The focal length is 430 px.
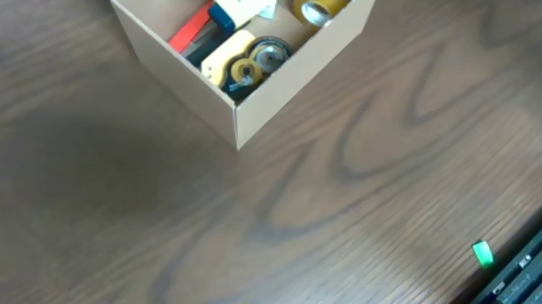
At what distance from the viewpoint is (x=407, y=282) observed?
15.13 inches

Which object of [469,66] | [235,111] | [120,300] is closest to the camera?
[235,111]

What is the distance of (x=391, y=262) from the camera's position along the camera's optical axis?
390 mm

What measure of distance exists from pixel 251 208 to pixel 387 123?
163mm

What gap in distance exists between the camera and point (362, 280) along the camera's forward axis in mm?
383

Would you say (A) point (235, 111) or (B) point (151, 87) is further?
(B) point (151, 87)

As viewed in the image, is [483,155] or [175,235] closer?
[175,235]

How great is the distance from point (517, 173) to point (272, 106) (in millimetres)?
261

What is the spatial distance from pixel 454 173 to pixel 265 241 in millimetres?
202

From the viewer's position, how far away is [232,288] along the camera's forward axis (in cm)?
37.7

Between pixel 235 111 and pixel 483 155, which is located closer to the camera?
pixel 235 111

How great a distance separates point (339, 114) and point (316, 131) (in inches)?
1.20

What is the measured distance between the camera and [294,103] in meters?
0.436

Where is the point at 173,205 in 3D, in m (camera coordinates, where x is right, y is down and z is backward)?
(-0.088, 0.049, -0.399)

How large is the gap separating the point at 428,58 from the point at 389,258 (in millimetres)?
222

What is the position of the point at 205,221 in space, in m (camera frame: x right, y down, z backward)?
(-0.059, 0.064, -0.395)

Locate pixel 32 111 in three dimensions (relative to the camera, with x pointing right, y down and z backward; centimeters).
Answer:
(-22.3, -3.7, -42.3)

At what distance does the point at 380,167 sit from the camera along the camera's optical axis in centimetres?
41.9

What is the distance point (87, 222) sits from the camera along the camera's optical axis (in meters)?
0.391

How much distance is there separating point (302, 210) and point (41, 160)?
0.243 m

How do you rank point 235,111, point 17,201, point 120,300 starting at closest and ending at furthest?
point 235,111 → point 120,300 → point 17,201

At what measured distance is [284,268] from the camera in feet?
1.261

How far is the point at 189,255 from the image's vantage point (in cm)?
38.5
